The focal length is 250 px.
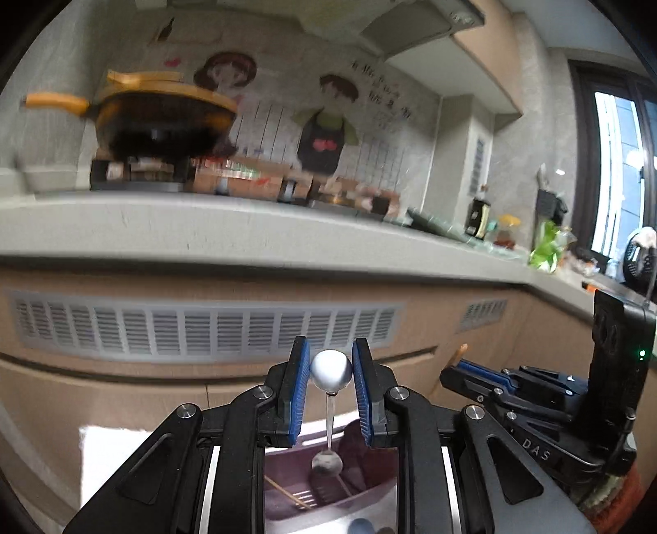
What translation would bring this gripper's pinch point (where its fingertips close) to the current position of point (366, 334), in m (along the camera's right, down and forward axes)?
(0.056, 0.050, 0.238)

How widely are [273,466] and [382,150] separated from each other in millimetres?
1014

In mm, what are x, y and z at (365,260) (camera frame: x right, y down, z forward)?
(41, -20, 287)

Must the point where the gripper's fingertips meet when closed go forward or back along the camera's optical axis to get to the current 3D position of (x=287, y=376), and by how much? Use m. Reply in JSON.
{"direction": "back", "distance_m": 0.041}

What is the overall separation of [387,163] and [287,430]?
1020 millimetres

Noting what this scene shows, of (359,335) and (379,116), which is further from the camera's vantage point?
(379,116)

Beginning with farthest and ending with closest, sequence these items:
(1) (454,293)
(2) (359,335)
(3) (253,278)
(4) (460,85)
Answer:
(4) (460,85)
(1) (454,293)
(2) (359,335)
(3) (253,278)

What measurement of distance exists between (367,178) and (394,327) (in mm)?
695

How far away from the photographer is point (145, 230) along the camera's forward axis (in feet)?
0.564

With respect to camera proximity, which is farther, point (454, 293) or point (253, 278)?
point (454, 293)

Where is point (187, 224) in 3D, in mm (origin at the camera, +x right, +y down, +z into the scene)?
(-122, -45, 189)

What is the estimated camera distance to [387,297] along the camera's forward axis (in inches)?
14.19

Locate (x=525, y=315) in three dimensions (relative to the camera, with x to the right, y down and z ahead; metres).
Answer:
(0.632, 0.121, 0.629)

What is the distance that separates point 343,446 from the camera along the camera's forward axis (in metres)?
0.263

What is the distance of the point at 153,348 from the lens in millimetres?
229

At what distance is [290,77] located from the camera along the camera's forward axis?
0.640m

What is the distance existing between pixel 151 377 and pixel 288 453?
189mm

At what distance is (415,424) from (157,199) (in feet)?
0.754

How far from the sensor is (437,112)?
92.1cm

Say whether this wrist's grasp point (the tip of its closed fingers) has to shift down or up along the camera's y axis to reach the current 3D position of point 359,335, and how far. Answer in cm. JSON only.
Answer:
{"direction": "down", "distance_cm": 5.0}

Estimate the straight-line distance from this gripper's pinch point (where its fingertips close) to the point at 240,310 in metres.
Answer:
0.167

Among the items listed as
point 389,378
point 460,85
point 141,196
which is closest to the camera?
point 389,378

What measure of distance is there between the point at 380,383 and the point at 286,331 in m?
0.227

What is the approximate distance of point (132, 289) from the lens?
202 mm

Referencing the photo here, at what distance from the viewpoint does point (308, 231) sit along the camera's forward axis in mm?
244

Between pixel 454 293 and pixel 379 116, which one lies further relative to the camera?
pixel 379 116

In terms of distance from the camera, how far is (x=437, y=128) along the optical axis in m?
0.952
